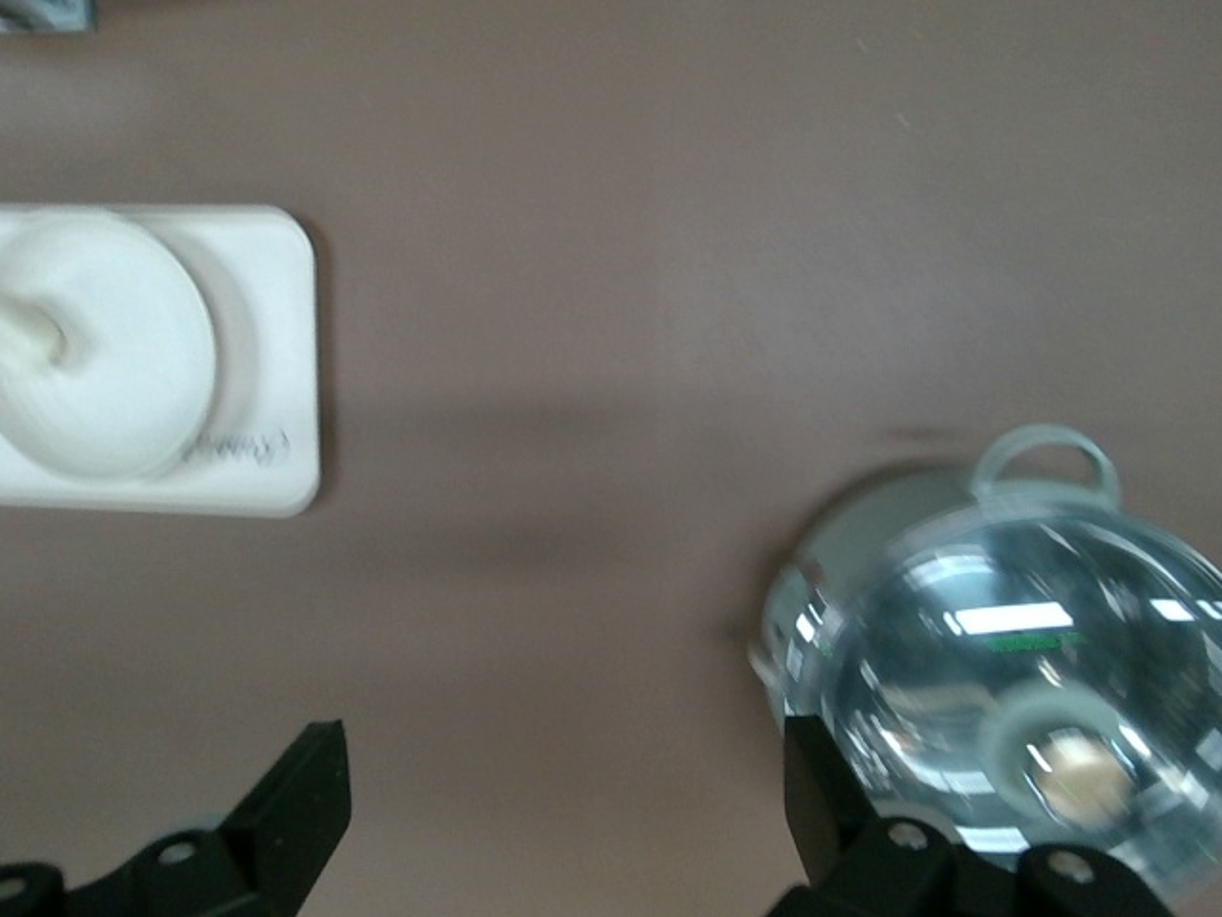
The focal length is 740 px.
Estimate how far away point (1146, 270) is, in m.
0.480
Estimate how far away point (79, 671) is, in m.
0.604
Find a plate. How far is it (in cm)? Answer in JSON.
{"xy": [115, 363], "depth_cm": 56.0}
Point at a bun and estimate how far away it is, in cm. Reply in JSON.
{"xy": [1081, 780], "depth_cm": 34.1}
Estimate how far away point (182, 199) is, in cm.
54.3
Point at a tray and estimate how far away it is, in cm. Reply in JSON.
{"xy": [268, 344], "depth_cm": 54.6}
